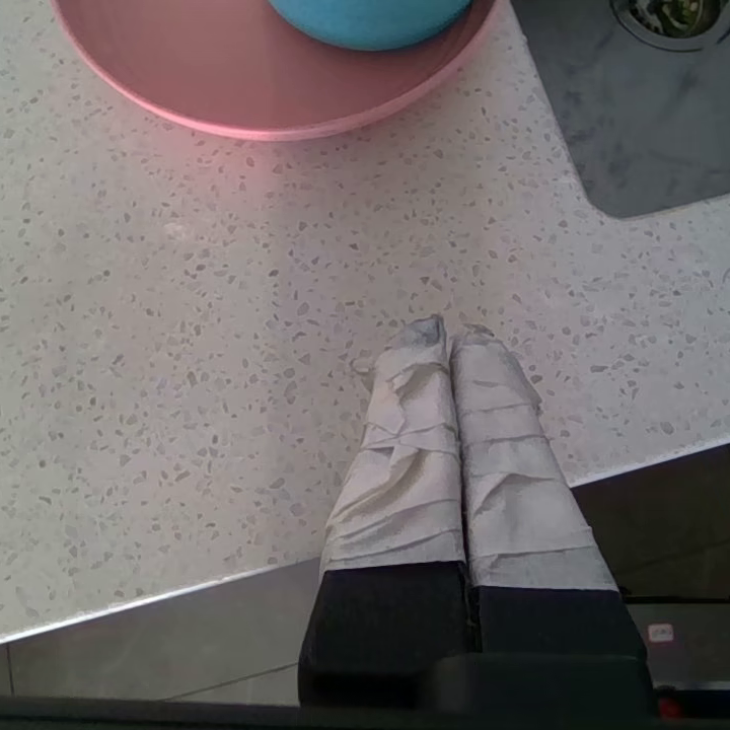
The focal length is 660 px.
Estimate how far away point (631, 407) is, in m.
0.257
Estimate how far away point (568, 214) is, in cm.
27.7
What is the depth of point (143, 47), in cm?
29.4
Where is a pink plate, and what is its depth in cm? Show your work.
Pixel: (233, 85)
Opposite edges: (93, 70), (457, 70)
Size in pixels = 457 - 93 = 364 px
True size: about 14.8 cm
Distance from the camera = focal length * true size / size in pixels = 660 * 14.8 / 364 = 26.8 cm
